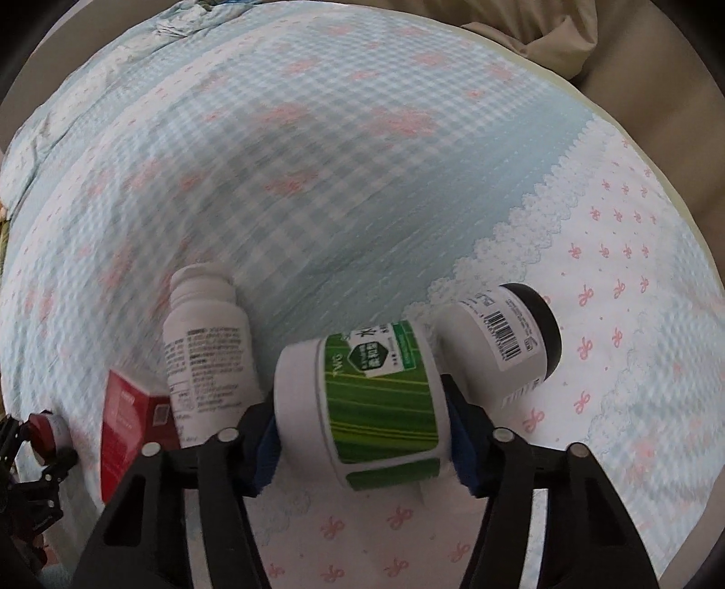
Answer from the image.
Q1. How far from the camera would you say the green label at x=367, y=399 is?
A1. 8.6cm

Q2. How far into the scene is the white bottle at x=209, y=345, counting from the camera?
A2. 11.2cm

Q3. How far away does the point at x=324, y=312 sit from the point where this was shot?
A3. 14.2cm

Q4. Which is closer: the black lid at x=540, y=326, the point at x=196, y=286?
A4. The black lid at x=540, y=326

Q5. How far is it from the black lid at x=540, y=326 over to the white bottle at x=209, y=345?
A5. 14.5cm

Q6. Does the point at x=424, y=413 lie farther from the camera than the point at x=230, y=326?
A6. No

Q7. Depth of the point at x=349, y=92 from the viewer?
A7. 19.4cm

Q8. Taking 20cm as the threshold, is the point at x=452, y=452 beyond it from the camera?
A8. No

